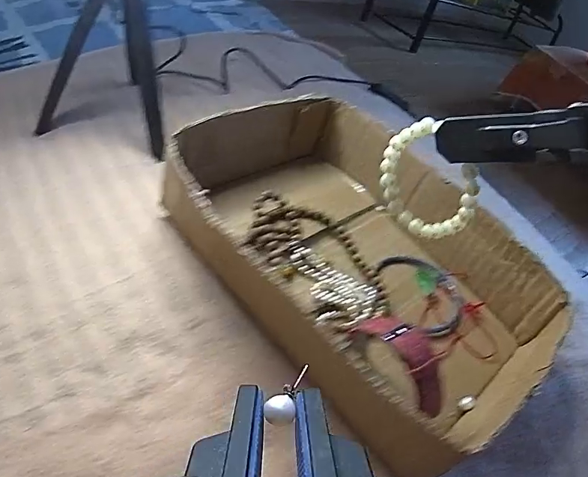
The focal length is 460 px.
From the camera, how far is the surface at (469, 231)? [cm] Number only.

33.3

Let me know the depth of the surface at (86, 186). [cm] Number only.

32.9

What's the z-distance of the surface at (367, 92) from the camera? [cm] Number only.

57.5

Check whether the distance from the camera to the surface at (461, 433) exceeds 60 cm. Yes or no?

No.

